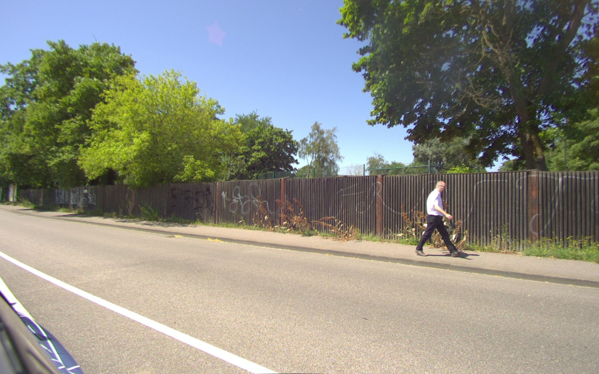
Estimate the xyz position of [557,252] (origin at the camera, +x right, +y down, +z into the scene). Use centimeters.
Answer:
(615, 153, 730)

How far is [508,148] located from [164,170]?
20320 millimetres

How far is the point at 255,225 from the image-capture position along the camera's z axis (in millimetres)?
13067

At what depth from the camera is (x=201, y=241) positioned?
11.1m

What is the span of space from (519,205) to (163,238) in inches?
456

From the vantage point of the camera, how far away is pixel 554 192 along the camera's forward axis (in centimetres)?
755

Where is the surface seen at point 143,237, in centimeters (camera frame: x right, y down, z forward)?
(-578, 192, 1191)

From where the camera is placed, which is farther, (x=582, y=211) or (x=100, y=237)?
(x=100, y=237)

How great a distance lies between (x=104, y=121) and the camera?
19.1 metres

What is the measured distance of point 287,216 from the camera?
12010 mm

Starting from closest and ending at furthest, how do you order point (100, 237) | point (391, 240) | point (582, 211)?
1. point (582, 211)
2. point (391, 240)
3. point (100, 237)

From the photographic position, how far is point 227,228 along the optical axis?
1371cm

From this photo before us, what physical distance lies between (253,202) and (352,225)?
15.4 feet

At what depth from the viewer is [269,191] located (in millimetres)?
12855

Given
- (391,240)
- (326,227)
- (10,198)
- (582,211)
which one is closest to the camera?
(582,211)

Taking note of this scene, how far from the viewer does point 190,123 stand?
18.0 meters

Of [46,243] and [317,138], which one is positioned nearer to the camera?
[46,243]

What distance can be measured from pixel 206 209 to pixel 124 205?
815cm

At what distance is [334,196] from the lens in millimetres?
11057

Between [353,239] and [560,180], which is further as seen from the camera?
[353,239]

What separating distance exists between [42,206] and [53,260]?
1124 inches

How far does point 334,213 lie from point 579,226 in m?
6.46

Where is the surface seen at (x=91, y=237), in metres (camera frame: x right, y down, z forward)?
(-7.80, 1.90, 11.92)
